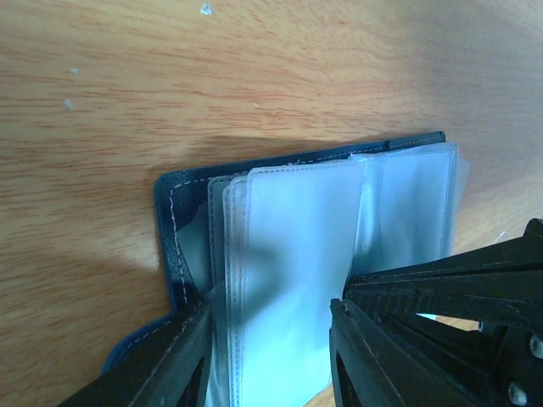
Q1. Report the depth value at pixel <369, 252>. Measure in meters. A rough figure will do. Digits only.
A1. 0.14

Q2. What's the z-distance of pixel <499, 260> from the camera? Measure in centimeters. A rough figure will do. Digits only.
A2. 12

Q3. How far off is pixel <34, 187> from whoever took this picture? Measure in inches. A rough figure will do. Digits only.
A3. 3

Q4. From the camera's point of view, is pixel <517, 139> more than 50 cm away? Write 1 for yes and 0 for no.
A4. 0

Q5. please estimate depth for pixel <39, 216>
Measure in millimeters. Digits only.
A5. 72

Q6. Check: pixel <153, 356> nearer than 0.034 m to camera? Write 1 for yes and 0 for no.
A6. 0

